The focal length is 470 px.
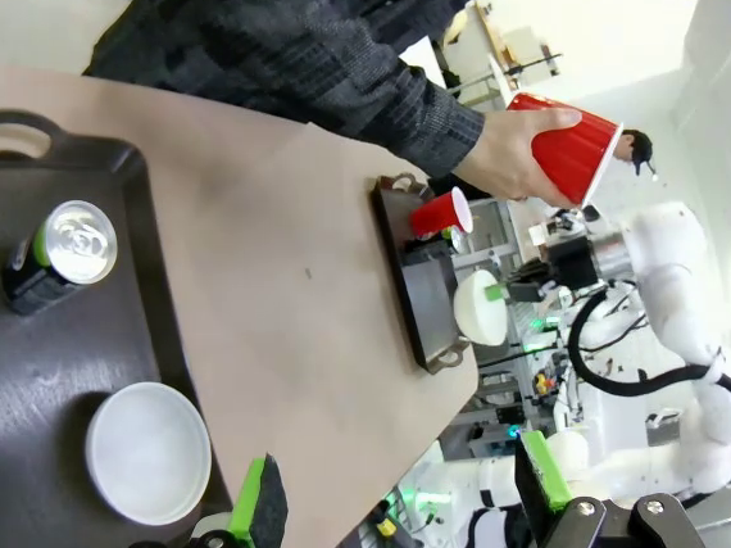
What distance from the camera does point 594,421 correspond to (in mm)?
2279

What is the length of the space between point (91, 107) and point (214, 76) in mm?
192

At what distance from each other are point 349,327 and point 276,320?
0.162 metres

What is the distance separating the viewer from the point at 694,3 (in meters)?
2.654

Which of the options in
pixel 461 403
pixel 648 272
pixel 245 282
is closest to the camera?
pixel 245 282

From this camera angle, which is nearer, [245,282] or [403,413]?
[245,282]

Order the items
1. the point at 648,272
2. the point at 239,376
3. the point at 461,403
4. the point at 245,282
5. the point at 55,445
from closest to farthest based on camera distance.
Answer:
1. the point at 55,445
2. the point at 239,376
3. the point at 245,282
4. the point at 648,272
5. the point at 461,403

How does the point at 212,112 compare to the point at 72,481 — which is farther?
the point at 212,112

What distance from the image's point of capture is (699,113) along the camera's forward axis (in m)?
3.245

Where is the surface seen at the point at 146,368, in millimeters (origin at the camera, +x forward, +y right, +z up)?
(387, -200, -86)

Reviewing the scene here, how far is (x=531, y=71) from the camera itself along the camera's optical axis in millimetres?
4089

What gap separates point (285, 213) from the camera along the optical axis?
0.631m

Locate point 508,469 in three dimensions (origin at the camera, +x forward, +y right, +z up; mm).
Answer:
(946, 318, -436)

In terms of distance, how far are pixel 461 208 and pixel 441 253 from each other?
15.9 centimetres

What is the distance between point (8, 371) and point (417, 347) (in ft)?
2.243

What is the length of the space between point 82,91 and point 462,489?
1016mm

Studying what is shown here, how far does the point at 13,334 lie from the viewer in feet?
0.929

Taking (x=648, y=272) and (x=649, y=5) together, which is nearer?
(x=648, y=272)

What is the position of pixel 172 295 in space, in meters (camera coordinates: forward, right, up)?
(0.438, -0.193, -0.021)

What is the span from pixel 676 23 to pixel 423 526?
14.380 ft

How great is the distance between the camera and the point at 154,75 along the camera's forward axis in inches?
20.37

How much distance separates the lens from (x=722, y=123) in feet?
9.558

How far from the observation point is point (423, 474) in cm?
102.3
